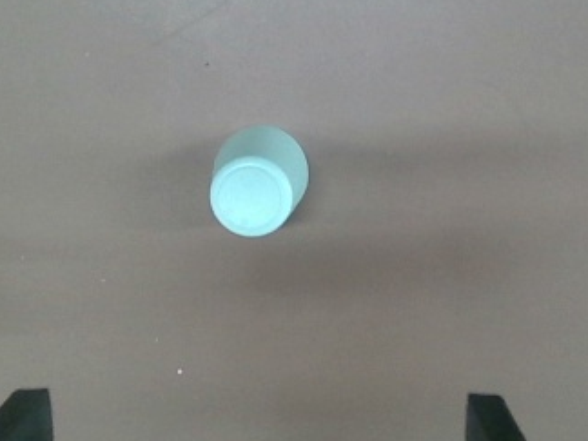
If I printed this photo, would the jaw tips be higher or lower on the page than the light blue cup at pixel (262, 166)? lower
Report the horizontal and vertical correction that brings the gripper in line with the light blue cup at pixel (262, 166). 2.0 cm to the left, then 1.8 cm up
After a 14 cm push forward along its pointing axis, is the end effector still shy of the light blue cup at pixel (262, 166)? yes
